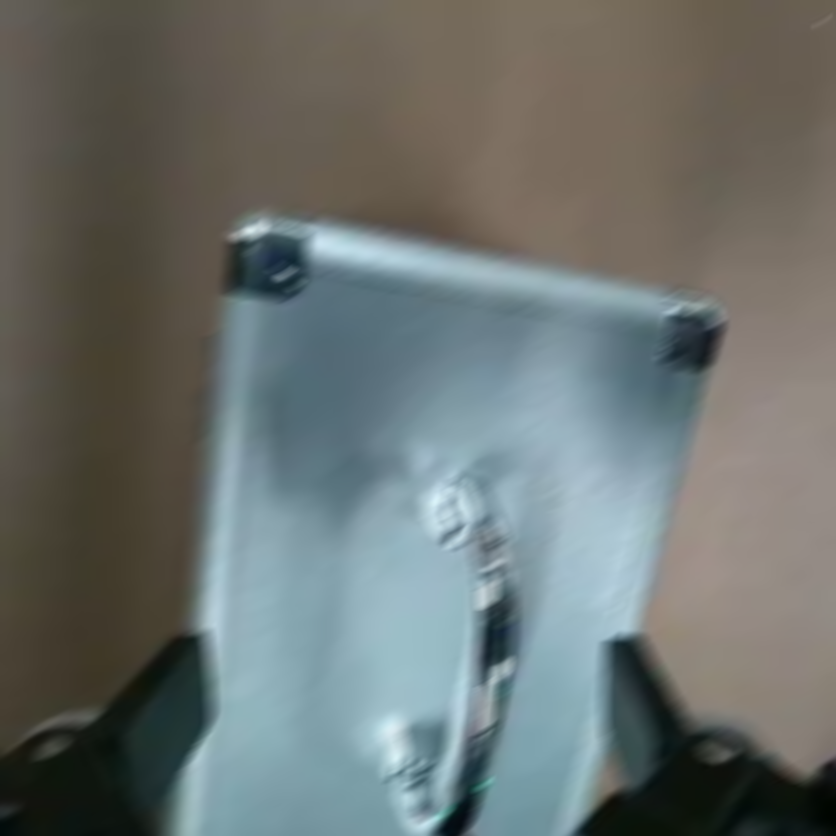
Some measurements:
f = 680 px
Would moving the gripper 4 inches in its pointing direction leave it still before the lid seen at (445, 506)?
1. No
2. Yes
1
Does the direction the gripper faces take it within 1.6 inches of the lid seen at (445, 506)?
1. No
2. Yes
2
